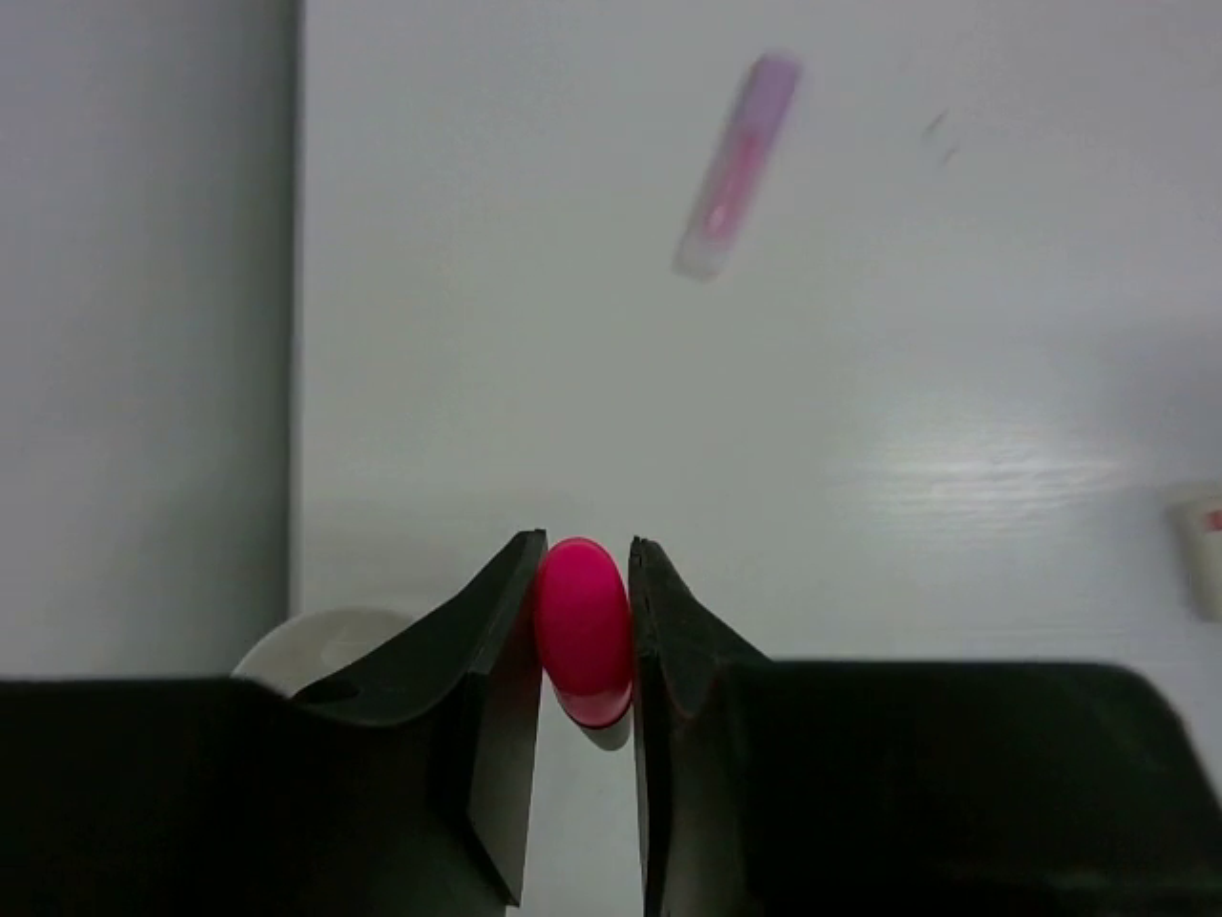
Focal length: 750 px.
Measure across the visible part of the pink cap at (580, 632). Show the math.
True size ≈ 1.2 cm
Endpoints: (535, 634), (631, 631)
Apparent size = √((631 − 535)² + (634 − 631)²) = 96 px
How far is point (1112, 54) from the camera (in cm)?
36.2
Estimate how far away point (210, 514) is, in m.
0.46
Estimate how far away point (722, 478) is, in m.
0.38
